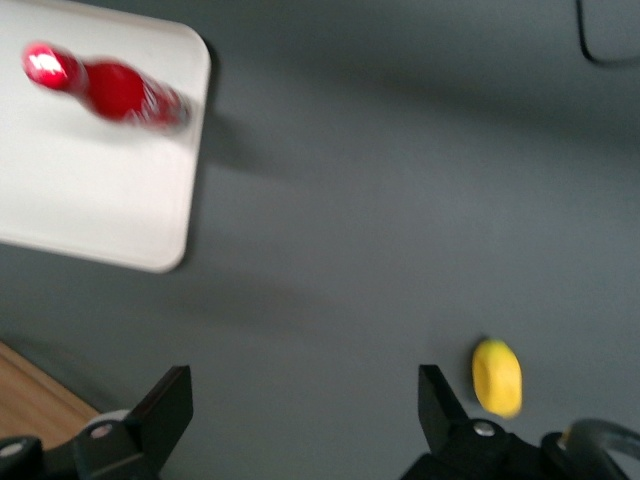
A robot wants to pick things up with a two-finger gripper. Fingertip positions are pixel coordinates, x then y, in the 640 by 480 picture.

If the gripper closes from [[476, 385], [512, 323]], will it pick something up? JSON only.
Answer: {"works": false, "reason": "finger_hits_object"}

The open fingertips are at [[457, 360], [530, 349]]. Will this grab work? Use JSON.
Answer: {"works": true}

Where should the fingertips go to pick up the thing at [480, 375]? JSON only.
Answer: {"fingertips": [[464, 372], [523, 376]]}

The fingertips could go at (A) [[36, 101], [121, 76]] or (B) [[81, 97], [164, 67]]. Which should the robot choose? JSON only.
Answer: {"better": "A", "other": "finger_hits_object"}

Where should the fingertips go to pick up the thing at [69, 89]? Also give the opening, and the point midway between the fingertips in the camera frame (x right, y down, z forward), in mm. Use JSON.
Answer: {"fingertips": [[80, 118], [99, 50]], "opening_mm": 50, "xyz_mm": [-168, -112, 274]}

